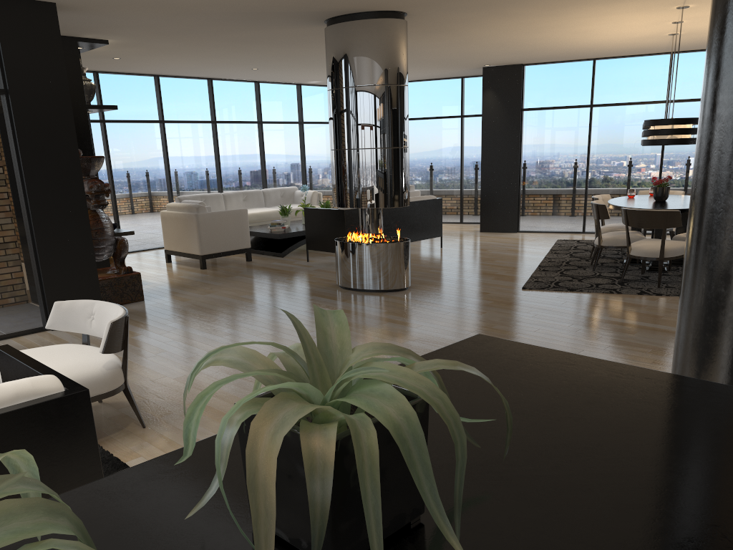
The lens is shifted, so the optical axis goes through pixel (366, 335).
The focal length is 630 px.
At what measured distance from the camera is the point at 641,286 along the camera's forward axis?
6.58m

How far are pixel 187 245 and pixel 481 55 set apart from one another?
5.03 m

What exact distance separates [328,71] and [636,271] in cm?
410

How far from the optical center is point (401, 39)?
20.1ft

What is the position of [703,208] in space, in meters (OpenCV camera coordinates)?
(1.03, -0.39, 1.93)

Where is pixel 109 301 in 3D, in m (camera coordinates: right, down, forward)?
(-2.65, -0.35, 6.51)

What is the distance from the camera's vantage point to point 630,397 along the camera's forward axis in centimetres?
103

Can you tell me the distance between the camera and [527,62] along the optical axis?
10.2m

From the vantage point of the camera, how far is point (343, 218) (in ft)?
26.7

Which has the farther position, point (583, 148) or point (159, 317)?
point (583, 148)

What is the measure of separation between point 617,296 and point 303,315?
3.09m

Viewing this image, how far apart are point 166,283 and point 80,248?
1905 mm

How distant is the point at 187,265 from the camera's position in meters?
8.90

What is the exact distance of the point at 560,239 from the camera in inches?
393

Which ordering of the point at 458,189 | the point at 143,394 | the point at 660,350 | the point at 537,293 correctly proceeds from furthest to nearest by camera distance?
the point at 458,189 > the point at 537,293 > the point at 660,350 > the point at 143,394

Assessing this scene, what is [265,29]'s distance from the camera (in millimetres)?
6683

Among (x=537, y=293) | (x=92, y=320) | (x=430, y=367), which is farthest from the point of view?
(x=537, y=293)

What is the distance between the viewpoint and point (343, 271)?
693 cm

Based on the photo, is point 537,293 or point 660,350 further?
point 537,293

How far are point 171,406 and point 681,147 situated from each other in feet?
30.0

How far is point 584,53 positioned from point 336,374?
10.2 meters

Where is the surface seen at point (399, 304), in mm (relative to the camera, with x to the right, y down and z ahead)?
(328, -304, 6230)

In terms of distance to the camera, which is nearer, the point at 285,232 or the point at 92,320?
the point at 92,320
